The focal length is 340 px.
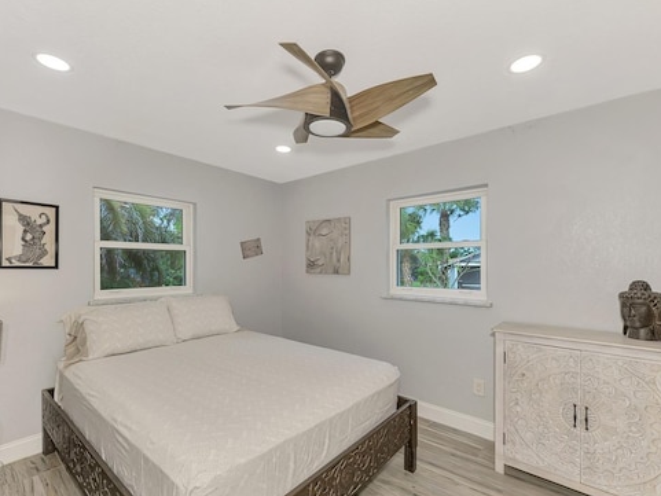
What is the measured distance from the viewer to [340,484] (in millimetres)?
1618

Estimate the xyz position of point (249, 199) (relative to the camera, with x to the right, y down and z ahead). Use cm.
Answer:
(-94, -54, 383)

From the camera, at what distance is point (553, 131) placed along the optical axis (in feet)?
8.23

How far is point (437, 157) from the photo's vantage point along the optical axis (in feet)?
9.83

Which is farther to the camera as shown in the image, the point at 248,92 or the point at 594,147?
the point at 594,147

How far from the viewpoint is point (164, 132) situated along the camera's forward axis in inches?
102

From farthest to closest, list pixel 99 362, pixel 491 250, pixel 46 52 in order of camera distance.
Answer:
1. pixel 491 250
2. pixel 99 362
3. pixel 46 52

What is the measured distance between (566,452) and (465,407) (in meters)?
0.83

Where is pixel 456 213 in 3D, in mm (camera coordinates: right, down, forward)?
(1066, -287, 3026)

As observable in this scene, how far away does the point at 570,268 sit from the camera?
2.42 m

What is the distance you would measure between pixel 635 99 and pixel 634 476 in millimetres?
2139

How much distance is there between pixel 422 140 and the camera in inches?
115

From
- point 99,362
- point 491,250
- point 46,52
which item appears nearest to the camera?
point 46,52

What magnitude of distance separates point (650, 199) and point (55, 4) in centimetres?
319

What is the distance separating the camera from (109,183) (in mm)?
2670

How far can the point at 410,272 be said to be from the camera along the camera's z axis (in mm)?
3260

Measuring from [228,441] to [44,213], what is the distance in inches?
86.9

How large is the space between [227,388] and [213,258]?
1.91 metres

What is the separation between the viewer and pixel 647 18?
155cm

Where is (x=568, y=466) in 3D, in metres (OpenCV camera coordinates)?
(1.35, 1.26, 2.02)

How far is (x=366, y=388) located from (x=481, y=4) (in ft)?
6.14

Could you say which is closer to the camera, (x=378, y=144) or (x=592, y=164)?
(x=592, y=164)
